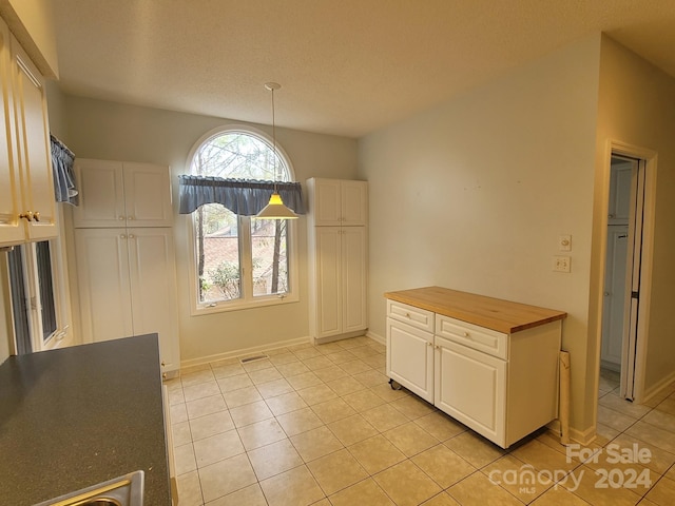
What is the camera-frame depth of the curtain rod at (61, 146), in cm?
235.0
